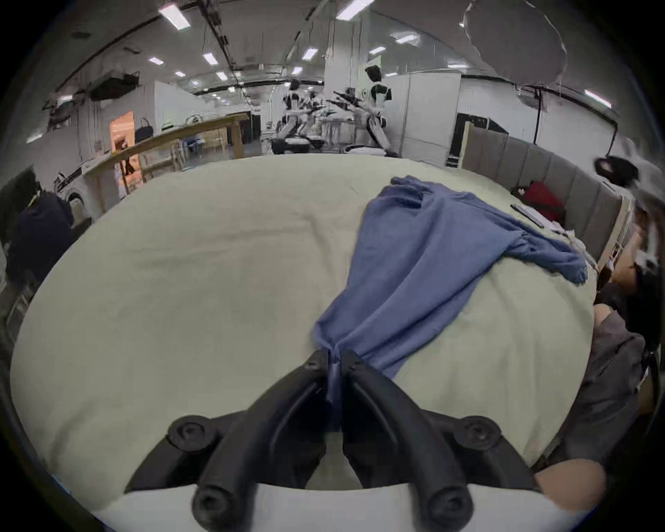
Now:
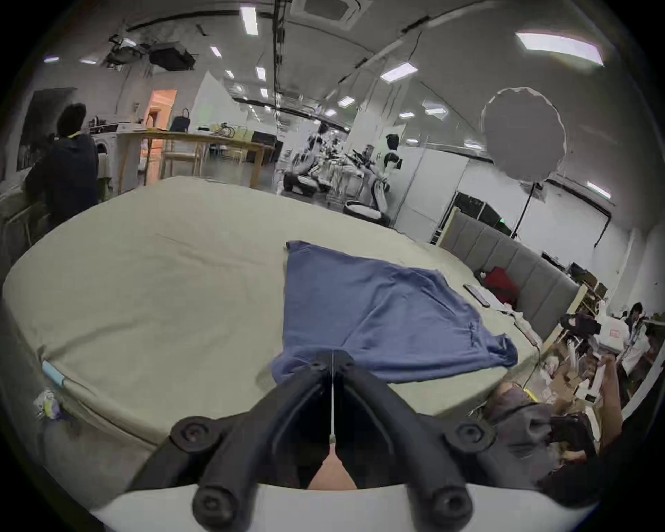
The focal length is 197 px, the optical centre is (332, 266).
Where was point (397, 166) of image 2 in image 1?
[387, 97]
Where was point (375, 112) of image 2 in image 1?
[344, 54]
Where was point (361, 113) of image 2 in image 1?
[329, 60]
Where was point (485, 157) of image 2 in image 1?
[474, 74]
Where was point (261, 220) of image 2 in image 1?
[250, 183]
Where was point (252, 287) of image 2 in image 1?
[243, 282]
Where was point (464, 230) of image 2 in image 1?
[486, 145]
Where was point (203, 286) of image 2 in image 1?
[163, 309]
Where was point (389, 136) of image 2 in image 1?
[368, 69]
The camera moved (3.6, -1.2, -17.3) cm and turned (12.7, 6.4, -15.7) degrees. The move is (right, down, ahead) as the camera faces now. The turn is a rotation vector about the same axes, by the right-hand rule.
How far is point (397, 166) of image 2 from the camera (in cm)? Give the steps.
Same point in image 1: (387, 97)
Lens distortion: too large to triangulate
Depth by eye ≈ 251.5 cm
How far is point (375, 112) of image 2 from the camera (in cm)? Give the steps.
Same point in image 1: (344, 54)
Lens distortion: too large to triangulate
Depth by eye ≈ 477.3 cm
